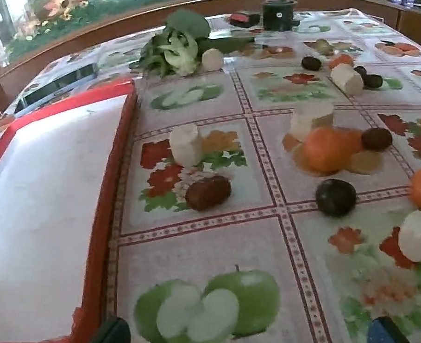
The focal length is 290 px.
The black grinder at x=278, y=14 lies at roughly 47.3 cm from the camera.
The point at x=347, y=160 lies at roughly 19.9 cm from the camera.
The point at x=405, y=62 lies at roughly 35.3 cm from the camera.
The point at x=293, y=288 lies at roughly 14.5 cm from the camera.
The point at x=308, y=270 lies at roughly 15.2 cm from the camera.
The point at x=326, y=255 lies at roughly 15.7 cm from the camera.
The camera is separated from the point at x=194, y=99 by 31.4 cm.
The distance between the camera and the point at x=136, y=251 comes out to 18.1 cm.
